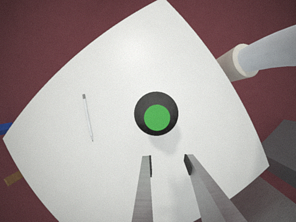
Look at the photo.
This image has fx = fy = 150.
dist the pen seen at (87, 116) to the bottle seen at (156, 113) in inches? 9.4 inches
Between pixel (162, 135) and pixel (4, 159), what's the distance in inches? 96.4 inches
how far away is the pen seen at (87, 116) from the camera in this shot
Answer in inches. 14.0 inches
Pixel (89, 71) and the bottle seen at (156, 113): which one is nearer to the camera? the bottle seen at (156, 113)
